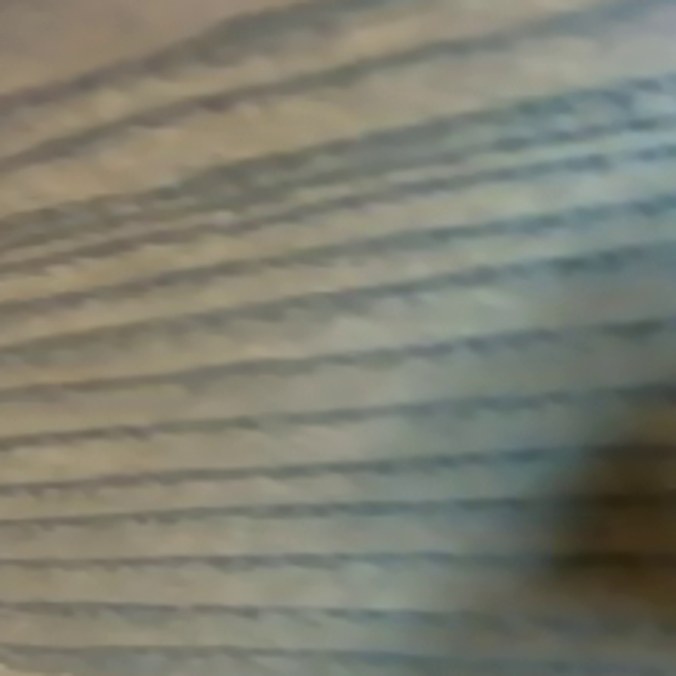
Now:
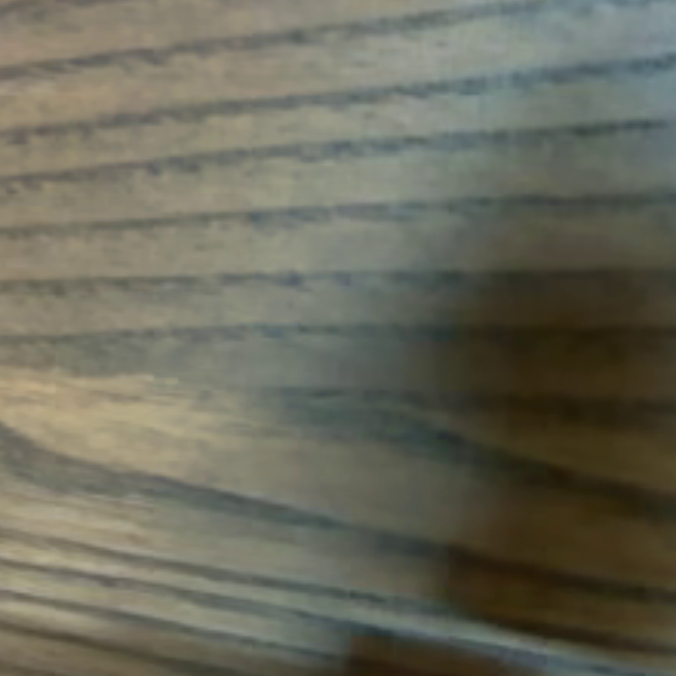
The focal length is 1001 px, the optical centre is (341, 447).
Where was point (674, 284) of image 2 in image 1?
[548, 625]
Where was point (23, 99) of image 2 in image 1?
[39, 461]
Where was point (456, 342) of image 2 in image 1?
[380, 666]
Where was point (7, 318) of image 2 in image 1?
[26, 632]
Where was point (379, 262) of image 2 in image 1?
[318, 600]
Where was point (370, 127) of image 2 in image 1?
[307, 494]
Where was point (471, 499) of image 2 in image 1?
out of view
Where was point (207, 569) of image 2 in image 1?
out of view
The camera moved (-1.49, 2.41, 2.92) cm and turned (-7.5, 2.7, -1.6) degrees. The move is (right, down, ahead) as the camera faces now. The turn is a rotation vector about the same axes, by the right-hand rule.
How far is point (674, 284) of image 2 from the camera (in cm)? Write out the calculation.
Same point in image 1: (548, 625)
Lens distortion: small
Corrected for the turn = (548, 625) rotated by (7.5, -2.7, 1.6) degrees = (493, 496)
Shift in y = 496 − 284 = 212 px
Pixels from centre = 496 − 447 = 49 px
Depth = (focal length × move down − pixels from centre × move ahead) / shift = (1001 × 2.41 − 49 × 2.92) / 212 = (2412.41 − 143.08) / 212 = 2269.33 / 212 = 10.7 cm
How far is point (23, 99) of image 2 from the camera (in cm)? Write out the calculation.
Same point in image 1: (39, 461)
Lens distortion: small
Corrected for the turn = (39, 461) rotated by (7.5, -2.7, 1.6) degrees = (-14, 319)
Shift in y = 319 − 99 = 220 px
Pixels from centre = 319 − 447 = -128 px
Depth = (focal length × move down − pixels from centre × move ahead) / shift = (1001 × 2.41 − (-128) × 2.92) / 220 = (2412.41 − (-373.76)) / 220 = 2786.17 / 220 = 12.7 cm
